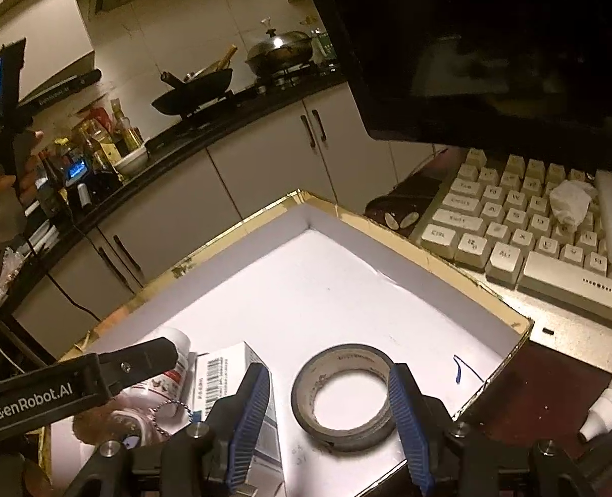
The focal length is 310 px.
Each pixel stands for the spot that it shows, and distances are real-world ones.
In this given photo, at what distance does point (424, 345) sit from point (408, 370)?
7.1cm

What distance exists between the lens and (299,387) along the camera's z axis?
0.503ft

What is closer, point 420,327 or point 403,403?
point 403,403

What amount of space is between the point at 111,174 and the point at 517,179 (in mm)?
980

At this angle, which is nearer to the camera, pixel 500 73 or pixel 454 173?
pixel 500 73

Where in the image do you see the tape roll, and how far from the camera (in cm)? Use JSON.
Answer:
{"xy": [345, 396], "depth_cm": 15.8}

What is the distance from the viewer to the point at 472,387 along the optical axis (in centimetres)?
13.5

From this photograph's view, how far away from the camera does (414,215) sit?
0.894ft

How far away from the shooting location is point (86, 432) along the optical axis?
0.140 m

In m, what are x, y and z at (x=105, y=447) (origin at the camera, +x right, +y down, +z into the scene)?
(-0.057, 0.051, 0.059)

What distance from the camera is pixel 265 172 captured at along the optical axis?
1001mm

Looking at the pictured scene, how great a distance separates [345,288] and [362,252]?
0.106 feet

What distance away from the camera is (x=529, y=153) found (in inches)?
7.95

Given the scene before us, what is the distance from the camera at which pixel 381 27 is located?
0.695 ft

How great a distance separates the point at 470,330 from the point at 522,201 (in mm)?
108

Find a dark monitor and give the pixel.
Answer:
(534, 38)

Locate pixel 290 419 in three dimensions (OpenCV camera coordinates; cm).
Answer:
(-1.0, 9.6, 15.9)

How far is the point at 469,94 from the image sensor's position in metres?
0.207

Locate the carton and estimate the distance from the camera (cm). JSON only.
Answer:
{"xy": [232, 376], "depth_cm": 15.2}

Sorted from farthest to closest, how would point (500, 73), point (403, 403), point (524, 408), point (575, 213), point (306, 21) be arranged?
point (306, 21), point (500, 73), point (575, 213), point (524, 408), point (403, 403)

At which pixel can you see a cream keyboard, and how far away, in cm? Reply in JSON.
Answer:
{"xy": [585, 260], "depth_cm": 13.8}
